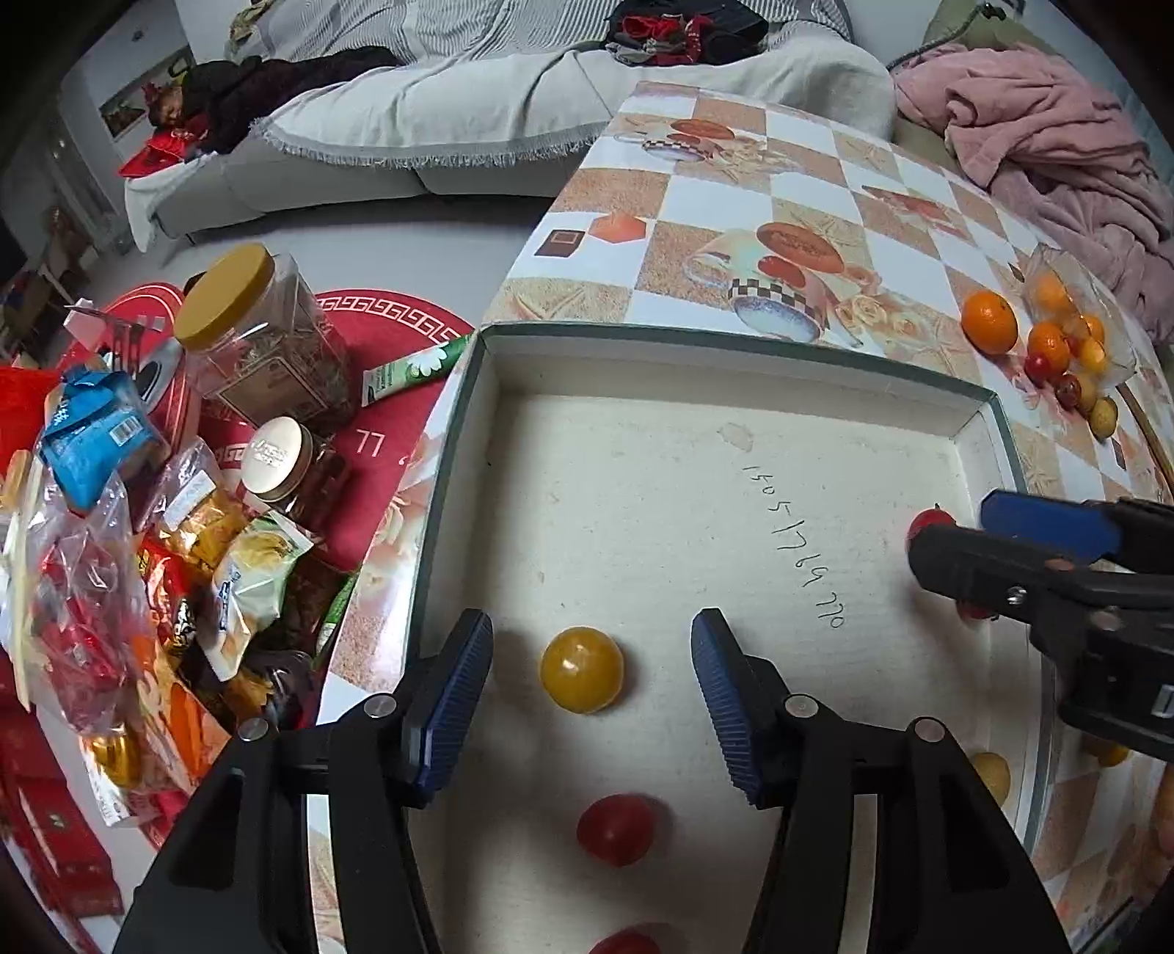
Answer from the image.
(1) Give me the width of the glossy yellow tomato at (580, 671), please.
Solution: 23 millimetres
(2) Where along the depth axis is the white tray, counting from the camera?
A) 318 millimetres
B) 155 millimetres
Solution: B
